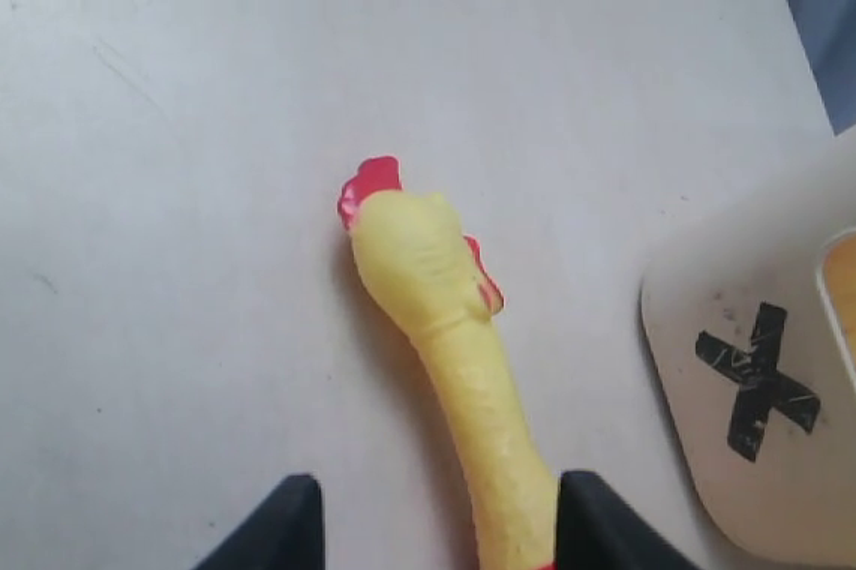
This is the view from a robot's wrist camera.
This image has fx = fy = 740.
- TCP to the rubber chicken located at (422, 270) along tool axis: 5 inches.
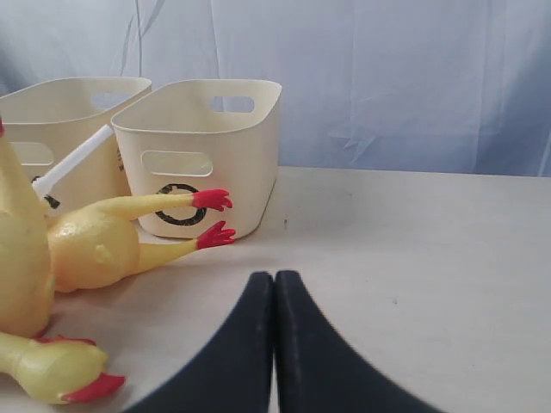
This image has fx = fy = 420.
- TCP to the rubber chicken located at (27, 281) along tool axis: 8 inches.
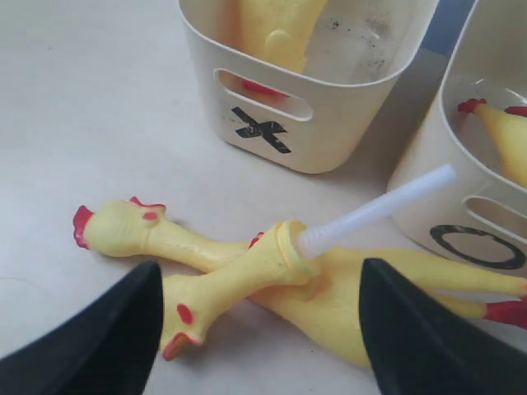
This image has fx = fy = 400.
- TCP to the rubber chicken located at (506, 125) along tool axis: 8 inches.
